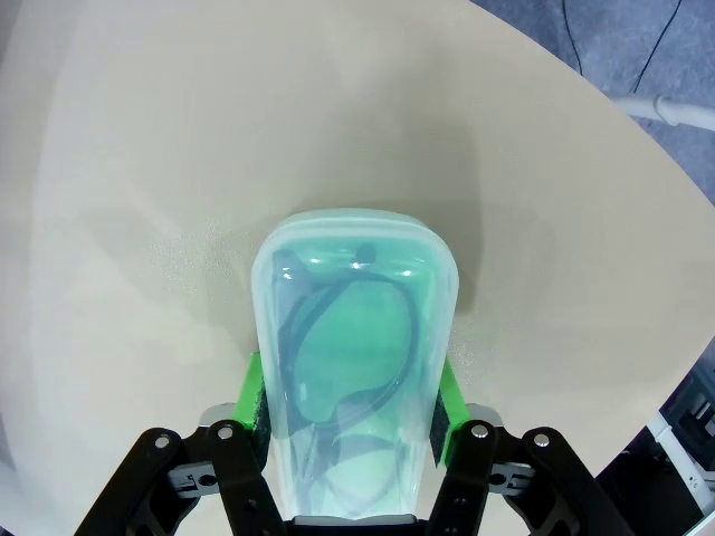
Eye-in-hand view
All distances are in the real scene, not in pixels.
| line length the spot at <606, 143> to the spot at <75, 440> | 304 mm |
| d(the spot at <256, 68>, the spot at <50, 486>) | 323 mm |
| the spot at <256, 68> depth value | 110 mm |
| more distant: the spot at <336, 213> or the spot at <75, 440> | the spot at <75, 440> |
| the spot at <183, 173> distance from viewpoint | 124 mm |
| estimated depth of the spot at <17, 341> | 155 mm |
